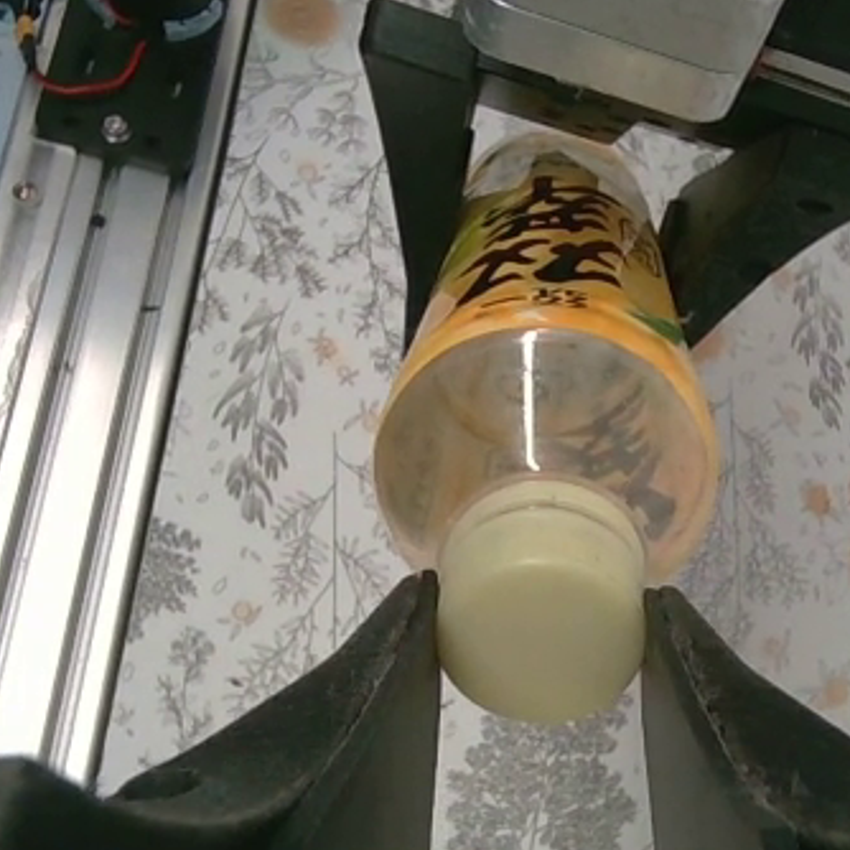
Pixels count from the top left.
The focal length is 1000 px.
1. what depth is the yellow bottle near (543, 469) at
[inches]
6.3 in
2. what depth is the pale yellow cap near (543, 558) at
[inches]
5.3 in
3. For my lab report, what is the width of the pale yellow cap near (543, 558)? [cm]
2.8 cm
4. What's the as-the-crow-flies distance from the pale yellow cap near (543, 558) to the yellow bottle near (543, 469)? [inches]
1.1 in
